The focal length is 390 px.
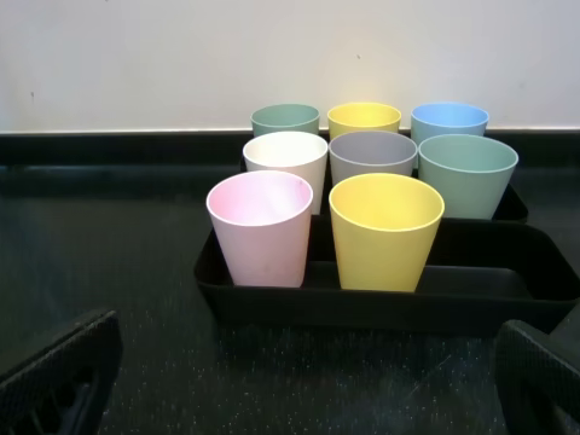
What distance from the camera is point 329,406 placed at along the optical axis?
23.5 centimetres

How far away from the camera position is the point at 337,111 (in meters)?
0.419

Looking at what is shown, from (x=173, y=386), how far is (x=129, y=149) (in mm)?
370

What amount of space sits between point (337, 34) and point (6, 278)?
0.405 metres

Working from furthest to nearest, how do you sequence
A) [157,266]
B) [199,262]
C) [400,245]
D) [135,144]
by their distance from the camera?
[135,144] → [157,266] → [199,262] → [400,245]

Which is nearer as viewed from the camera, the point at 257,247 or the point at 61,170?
the point at 257,247

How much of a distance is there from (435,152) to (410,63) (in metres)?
0.137

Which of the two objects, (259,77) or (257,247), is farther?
(259,77)

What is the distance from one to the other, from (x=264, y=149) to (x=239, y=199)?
0.088 meters

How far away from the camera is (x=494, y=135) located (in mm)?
439

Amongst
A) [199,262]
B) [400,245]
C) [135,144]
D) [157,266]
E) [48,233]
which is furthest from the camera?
[135,144]

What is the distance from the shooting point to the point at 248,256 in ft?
0.861

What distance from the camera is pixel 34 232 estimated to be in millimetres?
419

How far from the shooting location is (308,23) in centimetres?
41.9

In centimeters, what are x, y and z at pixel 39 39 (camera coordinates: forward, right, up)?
(47.3, -30.7, 21.9)

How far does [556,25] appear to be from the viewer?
392 mm

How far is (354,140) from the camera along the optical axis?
0.362m

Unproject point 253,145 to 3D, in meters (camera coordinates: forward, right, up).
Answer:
(0.362, -0.034, 0.066)

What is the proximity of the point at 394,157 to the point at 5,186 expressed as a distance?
1.647ft

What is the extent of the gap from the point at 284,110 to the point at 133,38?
0.661 ft

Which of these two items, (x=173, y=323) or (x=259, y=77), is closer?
(x=173, y=323)

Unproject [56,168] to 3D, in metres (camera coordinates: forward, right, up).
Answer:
(0.553, -0.334, 0.070)

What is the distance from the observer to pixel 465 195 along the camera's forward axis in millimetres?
299
